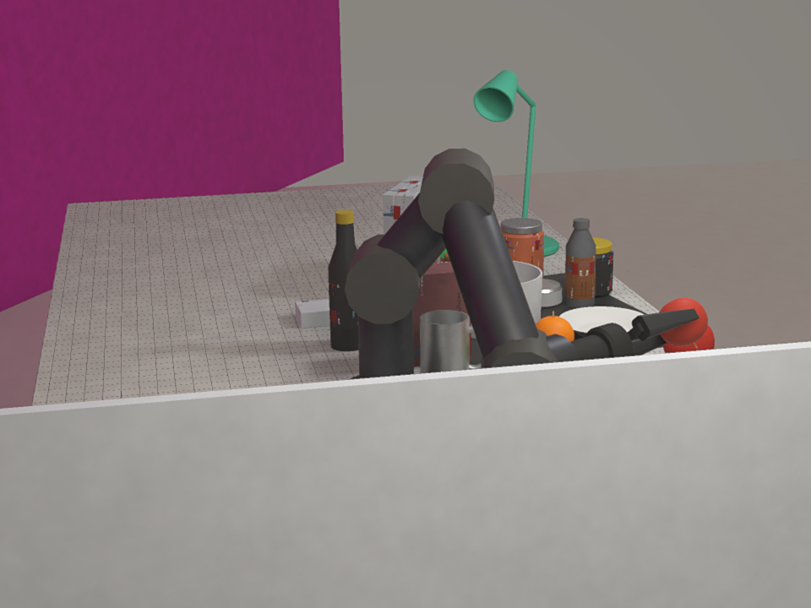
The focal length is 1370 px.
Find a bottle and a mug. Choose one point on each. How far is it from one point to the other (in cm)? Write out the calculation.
Bottle: at (337, 280), depth ≈ 224.3 cm
Mug: at (444, 341), depth ≈ 205.8 cm
Gap across the image ≈ 19.5 cm
Depth gap = 224.3 - 205.8 = 18.5 cm
Total distance = √(gap across the image² + depth gap²) = √(19.5² + 18.5²) = 26.9 cm
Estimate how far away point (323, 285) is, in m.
2.655
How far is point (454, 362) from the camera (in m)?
2.070
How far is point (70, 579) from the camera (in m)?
1.545
